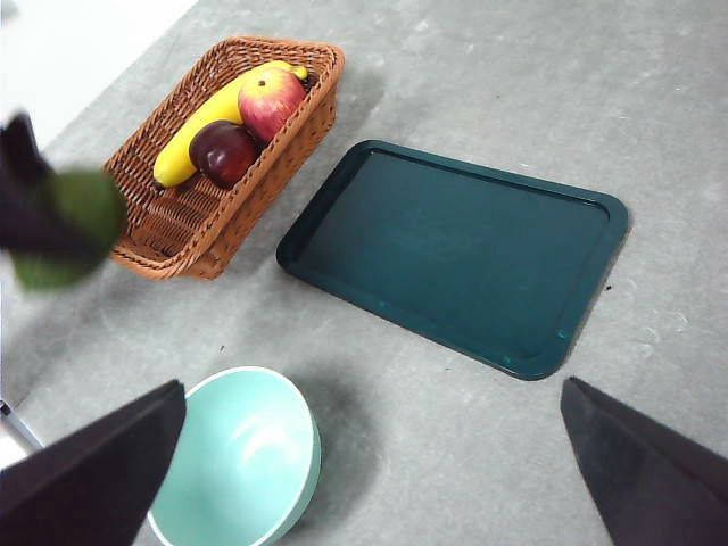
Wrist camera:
Operator: If the image were flipped top to bottom before planning, on which side, left or right, would the wicker basket @ [198, 241] appear? Format: JSON
Robot: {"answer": "left"}
Operator: Would at least one of these be false in the camera view: 'the red apple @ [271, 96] is right of the gripper', 'the gripper is left of the red apple'? Format: JSON
Robot: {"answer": "yes"}
Operator: Scanning this image left to right, as in English, would you reach the bowl @ [239, 486] before or after the centre? Format: JSON
Robot: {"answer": "before"}
Operator: Moving the wicker basket @ [198, 241] away from the photo's centre by pushing: which side is the pusher on, left or right? Format: JSON
Robot: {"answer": "right"}
Operator: Relative to the red apple, does the gripper go toward or away from it when sliding slightly left in the camera's view? Format: JSON
Robot: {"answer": "toward"}
